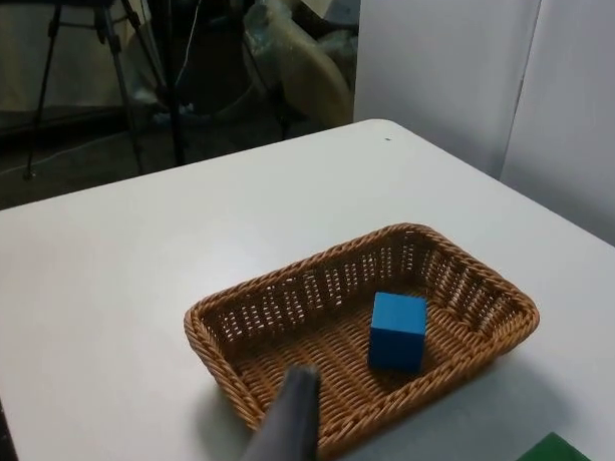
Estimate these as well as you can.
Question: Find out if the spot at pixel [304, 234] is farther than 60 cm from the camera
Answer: yes

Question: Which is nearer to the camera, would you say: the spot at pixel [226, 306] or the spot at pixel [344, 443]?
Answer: spot at pixel [344, 443]

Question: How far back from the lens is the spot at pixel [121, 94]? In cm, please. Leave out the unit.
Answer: 248.7

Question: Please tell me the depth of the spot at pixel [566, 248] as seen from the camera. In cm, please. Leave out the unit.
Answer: 78.0

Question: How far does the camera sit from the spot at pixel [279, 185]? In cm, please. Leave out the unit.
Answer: 88.6

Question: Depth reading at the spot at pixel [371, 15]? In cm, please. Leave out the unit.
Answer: 112.6

